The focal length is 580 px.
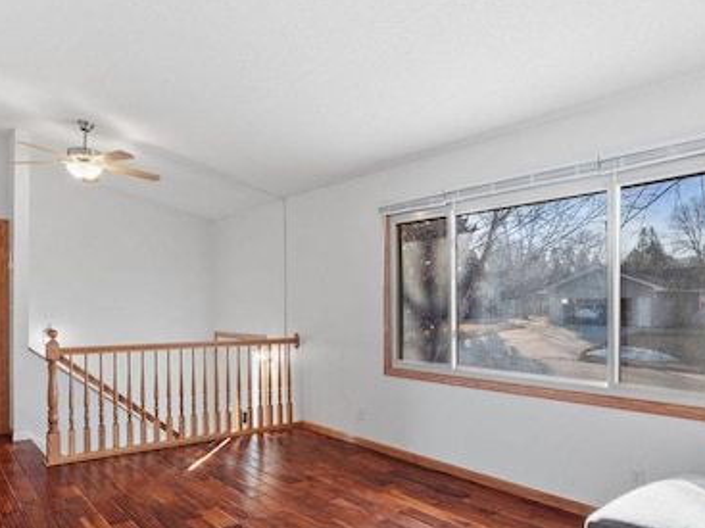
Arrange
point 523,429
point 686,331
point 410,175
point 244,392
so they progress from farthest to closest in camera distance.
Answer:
point 244,392, point 410,175, point 523,429, point 686,331

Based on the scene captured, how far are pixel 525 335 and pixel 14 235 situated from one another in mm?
4576

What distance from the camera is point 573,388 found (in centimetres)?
328

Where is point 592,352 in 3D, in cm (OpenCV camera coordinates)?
(138, 51, 327)

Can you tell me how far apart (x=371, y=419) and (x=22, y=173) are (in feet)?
12.9

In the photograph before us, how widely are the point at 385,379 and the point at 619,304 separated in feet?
6.56

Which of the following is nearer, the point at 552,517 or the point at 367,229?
the point at 552,517

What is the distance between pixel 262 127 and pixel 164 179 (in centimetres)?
245

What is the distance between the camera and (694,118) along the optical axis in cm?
282

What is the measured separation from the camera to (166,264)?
24.2ft

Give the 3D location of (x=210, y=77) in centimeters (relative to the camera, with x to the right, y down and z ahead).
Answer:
(-87, -113, 365)

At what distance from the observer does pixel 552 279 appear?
139 inches

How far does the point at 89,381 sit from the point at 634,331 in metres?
4.19

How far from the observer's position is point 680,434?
2774mm

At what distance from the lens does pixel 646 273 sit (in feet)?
9.96

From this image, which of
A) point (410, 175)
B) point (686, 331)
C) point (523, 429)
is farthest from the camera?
point (410, 175)

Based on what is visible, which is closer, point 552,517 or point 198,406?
point 552,517

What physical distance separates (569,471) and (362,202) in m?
2.67

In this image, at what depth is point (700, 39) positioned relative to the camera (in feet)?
8.35

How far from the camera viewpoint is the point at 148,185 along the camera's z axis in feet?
21.9

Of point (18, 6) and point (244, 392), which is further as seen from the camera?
point (244, 392)

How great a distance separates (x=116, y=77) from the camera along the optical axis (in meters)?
3.87

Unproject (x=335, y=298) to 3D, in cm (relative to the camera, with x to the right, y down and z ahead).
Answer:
(-15, 32, 515)
